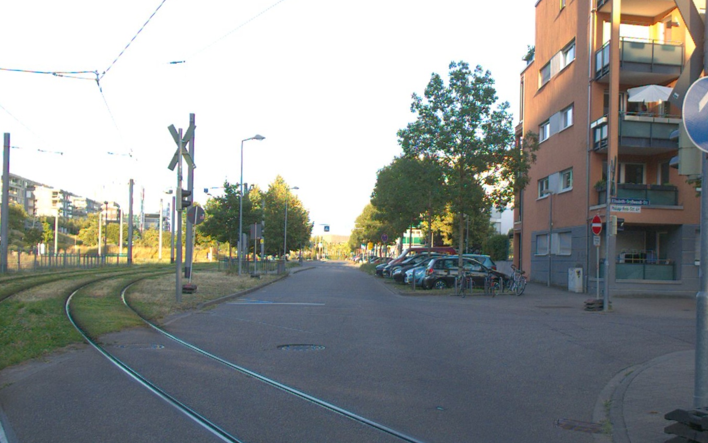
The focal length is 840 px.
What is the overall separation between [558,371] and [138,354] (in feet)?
19.6

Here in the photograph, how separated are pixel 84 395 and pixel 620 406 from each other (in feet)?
18.6

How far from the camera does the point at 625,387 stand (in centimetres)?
1031

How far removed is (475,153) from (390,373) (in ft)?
75.3

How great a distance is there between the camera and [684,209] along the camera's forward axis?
33.1m

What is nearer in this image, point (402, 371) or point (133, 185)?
point (402, 371)

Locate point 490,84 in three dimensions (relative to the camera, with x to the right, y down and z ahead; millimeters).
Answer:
(5752, -5471, 35305)

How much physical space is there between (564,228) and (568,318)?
1781 cm

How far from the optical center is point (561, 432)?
297 inches

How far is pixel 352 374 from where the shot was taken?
10690 mm

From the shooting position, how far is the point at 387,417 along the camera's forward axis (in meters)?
7.86

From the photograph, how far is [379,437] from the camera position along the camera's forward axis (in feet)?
23.0

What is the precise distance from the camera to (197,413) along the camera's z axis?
7.91 m

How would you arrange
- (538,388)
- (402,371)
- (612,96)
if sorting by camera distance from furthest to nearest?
(612,96) → (402,371) → (538,388)

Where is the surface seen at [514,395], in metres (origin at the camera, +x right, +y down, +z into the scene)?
(1.85, 1.91, 9.57)

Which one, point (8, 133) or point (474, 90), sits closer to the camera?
point (474, 90)

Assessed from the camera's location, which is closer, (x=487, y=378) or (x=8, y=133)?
(x=487, y=378)

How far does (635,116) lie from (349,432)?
28.5 m

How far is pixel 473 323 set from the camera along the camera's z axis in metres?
18.7

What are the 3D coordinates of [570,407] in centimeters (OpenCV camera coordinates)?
(231, 189, 884)

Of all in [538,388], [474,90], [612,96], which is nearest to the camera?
[538,388]

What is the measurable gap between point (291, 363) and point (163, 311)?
8.53 meters

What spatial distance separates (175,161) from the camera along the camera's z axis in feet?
76.3
